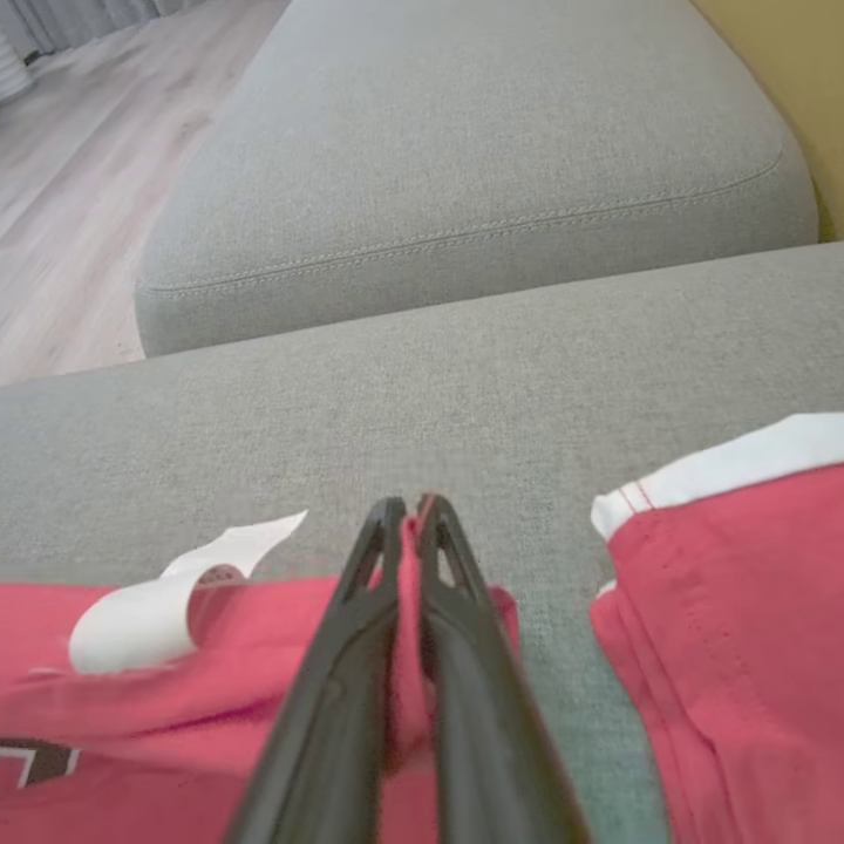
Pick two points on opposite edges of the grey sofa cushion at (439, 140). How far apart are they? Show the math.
Real size ≈ 49.5 cm
Edges: (177, 186), (756, 86)
Size in the image = √((756 - 177)² + (186 - 86)²) = 588 px
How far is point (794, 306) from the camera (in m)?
0.253
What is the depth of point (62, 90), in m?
2.415
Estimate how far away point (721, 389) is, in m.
0.226
